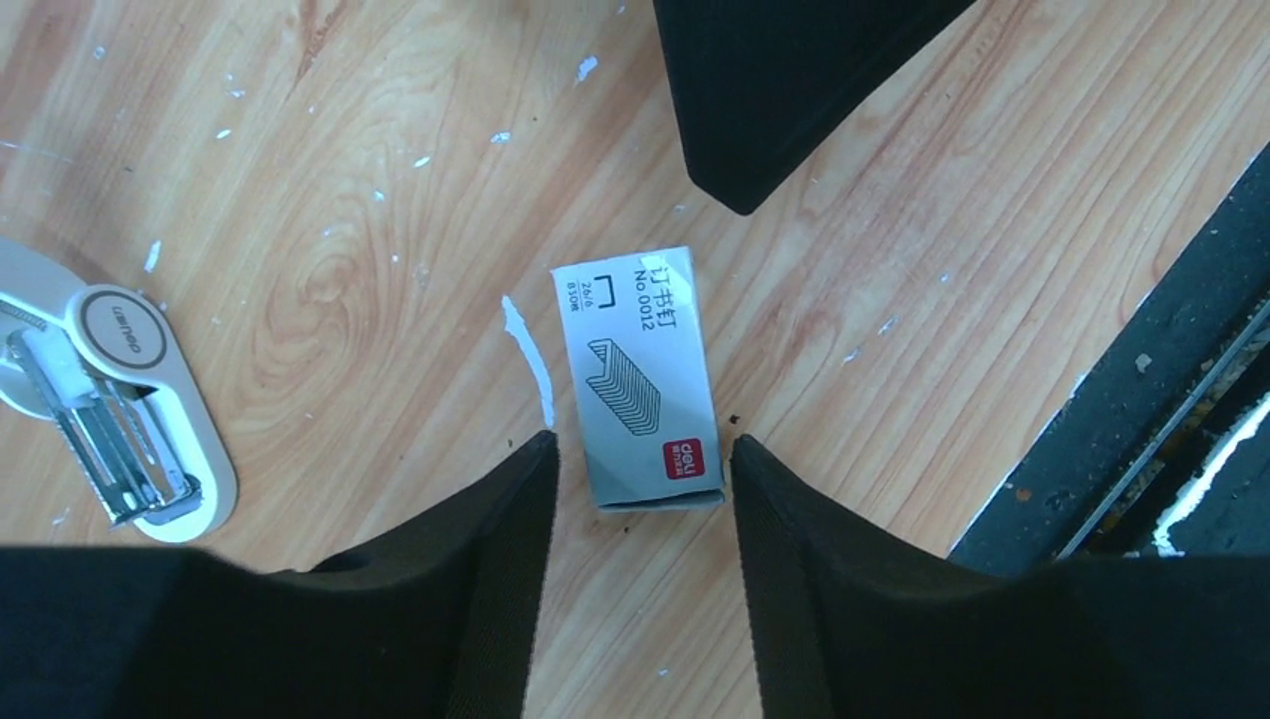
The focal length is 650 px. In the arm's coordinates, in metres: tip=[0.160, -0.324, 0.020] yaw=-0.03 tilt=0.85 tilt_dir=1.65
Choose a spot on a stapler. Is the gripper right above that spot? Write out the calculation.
Stapler: at (95, 370)
Where the gripper would land: (643, 446)
Offset right in the image ≈ -0.131 m
Offset up in the image ≈ 0.014 m
Image right, in the arm's axes = (cos(yaw), sin(yaw)) = (cos(-0.03), sin(-0.03)) = (1.000, -0.030)
Image up, in the arm's axes = (-sin(yaw), cos(yaw)) = (0.030, 1.000)
Move = offset right * image right + offset up * image up = -0.131 * (1.000, -0.030) + 0.014 * (0.030, 1.000) = (-0.131, 0.018) m
Goal = tip + move = (0.160, -0.324) + (-0.131, 0.018) = (0.029, -0.306) m
Distance to move = sqrt((-0.131)^2 + 0.018^2) = 0.132 m
Lined up (within 0.02 m)? 0.132 >= 0.02, so no
